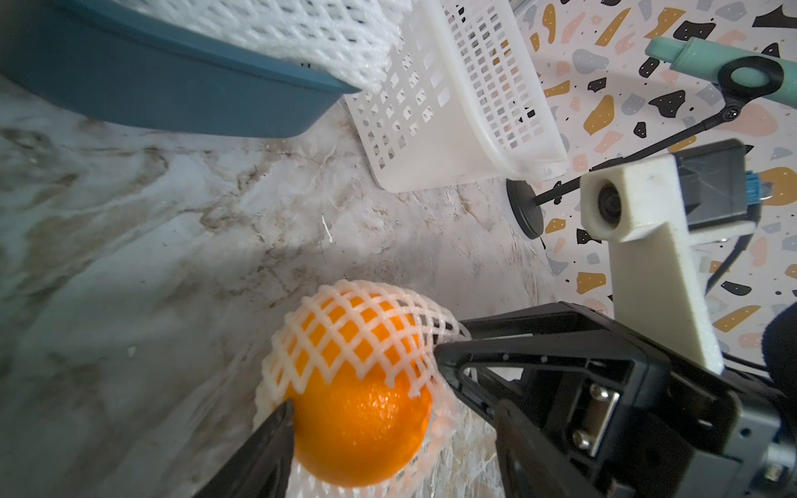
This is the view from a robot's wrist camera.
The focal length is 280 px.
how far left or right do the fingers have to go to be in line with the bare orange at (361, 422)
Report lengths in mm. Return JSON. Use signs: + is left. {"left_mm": 11}
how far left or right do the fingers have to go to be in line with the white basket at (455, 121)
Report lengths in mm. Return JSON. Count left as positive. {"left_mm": -31}
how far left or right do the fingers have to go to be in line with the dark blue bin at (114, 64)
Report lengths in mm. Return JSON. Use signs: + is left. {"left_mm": 86}
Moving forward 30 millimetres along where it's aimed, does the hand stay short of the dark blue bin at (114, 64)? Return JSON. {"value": true}
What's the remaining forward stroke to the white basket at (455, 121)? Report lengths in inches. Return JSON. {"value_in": 3.7}
